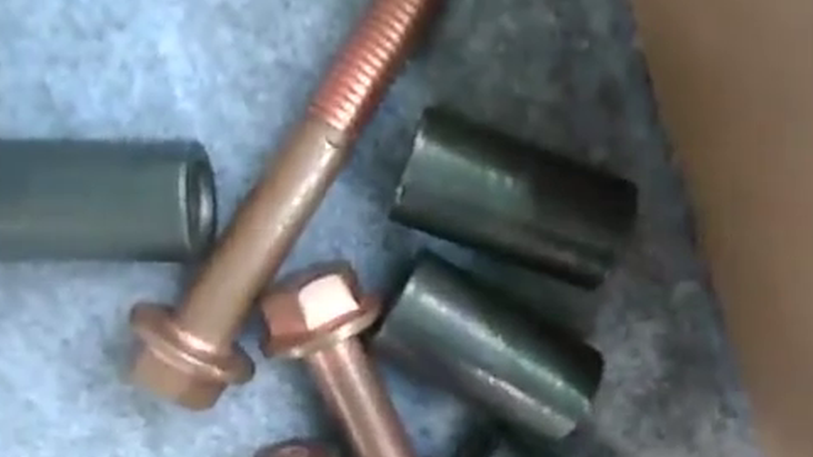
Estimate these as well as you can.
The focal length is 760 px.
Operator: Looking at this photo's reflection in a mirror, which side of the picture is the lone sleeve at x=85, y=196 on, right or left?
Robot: Right
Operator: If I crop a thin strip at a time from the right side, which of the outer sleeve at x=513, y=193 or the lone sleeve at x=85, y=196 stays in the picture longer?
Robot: The lone sleeve
